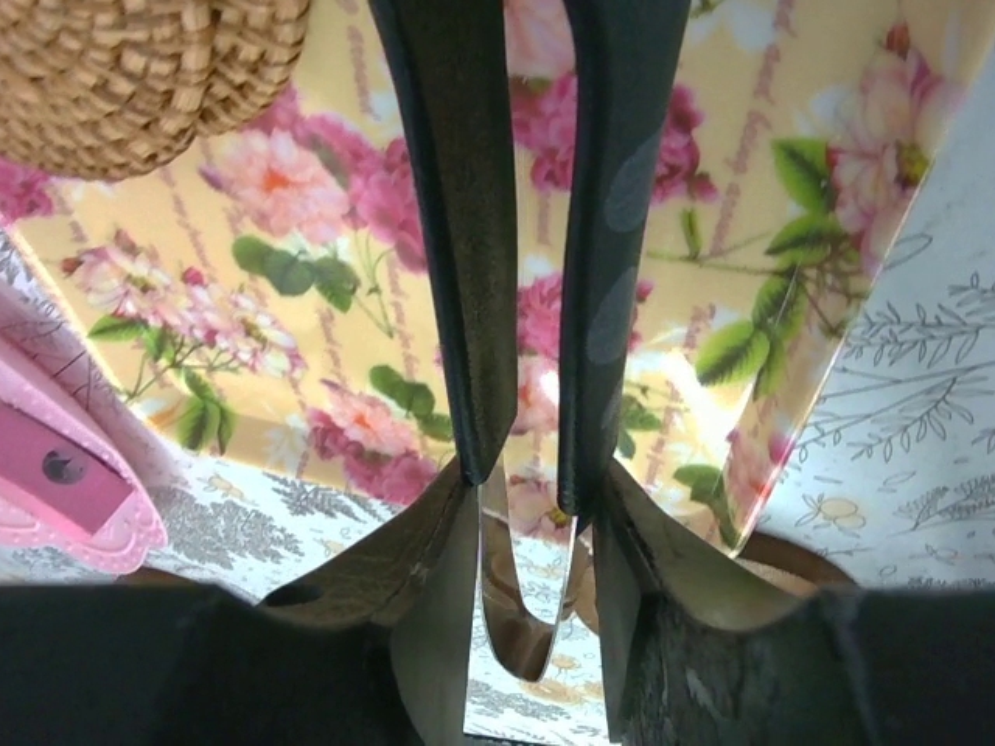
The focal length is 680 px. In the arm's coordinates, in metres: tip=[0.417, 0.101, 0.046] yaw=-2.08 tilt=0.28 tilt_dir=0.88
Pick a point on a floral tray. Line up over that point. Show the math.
Floral tray: at (230, 264)
Going straight down, the gripper lands at: (577, 347)
Error right in the image ~ -0.097 m
Error up in the image ~ 0.010 m
Image right, in the arm's axes = (cos(yaw), sin(yaw)) = (cos(-2.08), sin(-2.08)) = (-0.487, -0.873)
Image up, in the arm's axes = (-sin(yaw), cos(yaw)) = (0.873, -0.487)
Move = error right * image right + error up * image up = -0.097 * (-0.487, -0.873) + 0.010 * (0.873, -0.487) = (0.056, 0.080) m
New position = tip + move = (0.417, 0.101) + (0.056, 0.080) = (0.473, 0.181) m
Length of the move = sqrt(0.056**2 + 0.080**2) = 0.098 m
Already lined up (within 0.02 m)? 0.098 >= 0.02, so no
